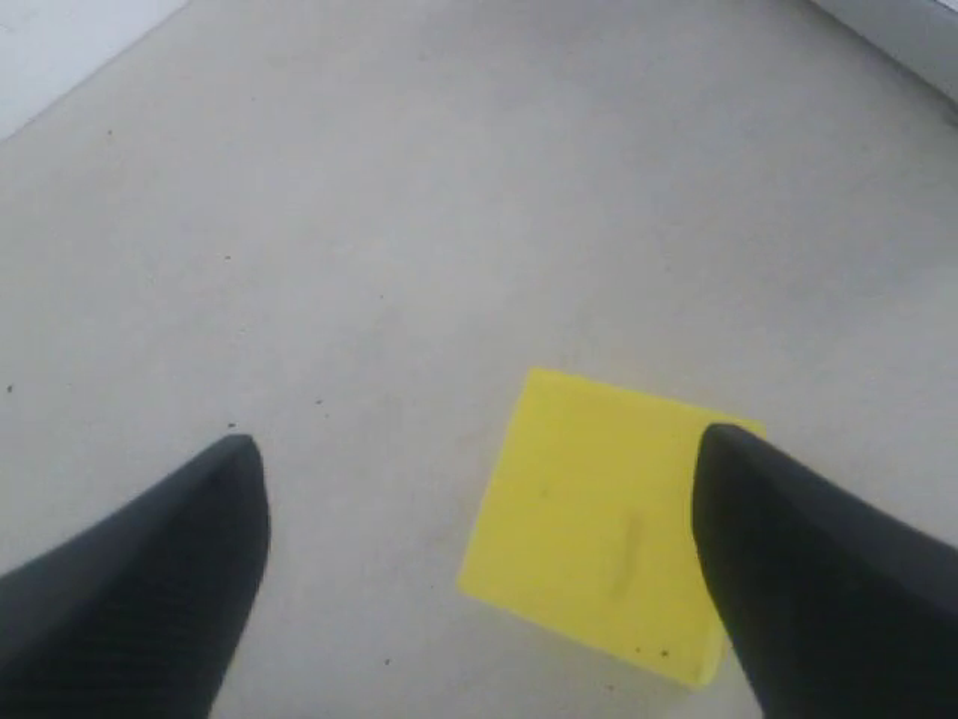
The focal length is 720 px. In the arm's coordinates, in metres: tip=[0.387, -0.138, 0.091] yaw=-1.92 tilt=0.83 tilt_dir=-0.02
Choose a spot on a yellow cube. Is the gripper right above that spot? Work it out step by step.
Yellow cube: at (584, 545)
Going straight down, the gripper lands at: (546, 544)
Gap right in the picture ≈ 0.010 m
Gap up in the picture ≈ -0.001 m
Picture right, in the arm's axes = (cos(yaw), sin(yaw)) = (cos(-1.92), sin(-1.92)) = (-0.342, -0.940)
Picture up, in the arm's axes = (-sin(yaw), cos(yaw)) = (0.940, -0.342)
Move = gap right × picture right + gap up × picture up = 0.010 × (-0.342, -0.940) + (-0.001) × (0.940, -0.342) = (-0.004, -0.009) m
Goal = tip + move = (0.387, -0.138) + (-0.004, -0.009) = (0.383, -0.147) m
Length of the move = √((-0.004)² + (-0.009)²) = 0.010 m
Lined up (within 0.02 m)? 0.010 < 0.02, so yes
